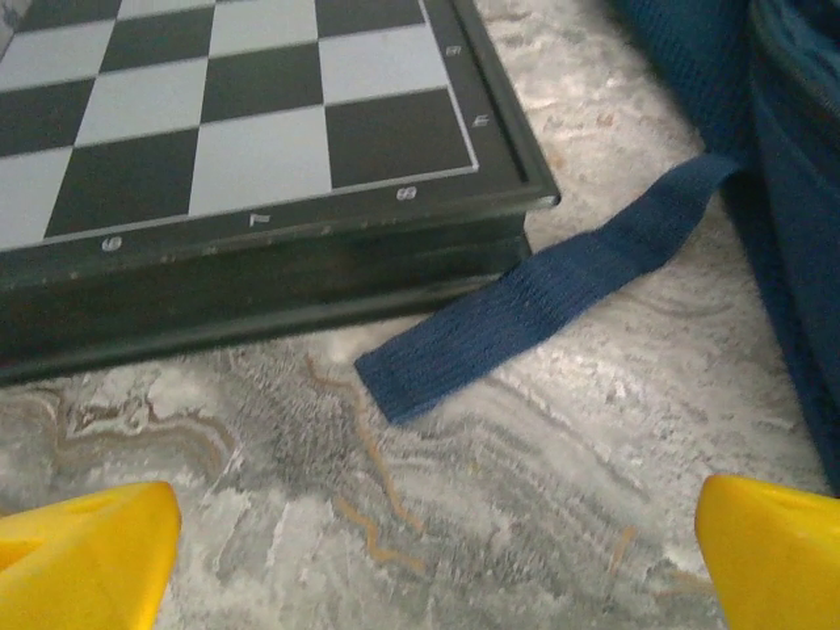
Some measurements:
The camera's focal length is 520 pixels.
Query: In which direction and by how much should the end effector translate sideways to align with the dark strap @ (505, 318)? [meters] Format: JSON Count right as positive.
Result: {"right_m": 0.022}
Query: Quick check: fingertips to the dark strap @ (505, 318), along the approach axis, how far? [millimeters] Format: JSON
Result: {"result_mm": 71}
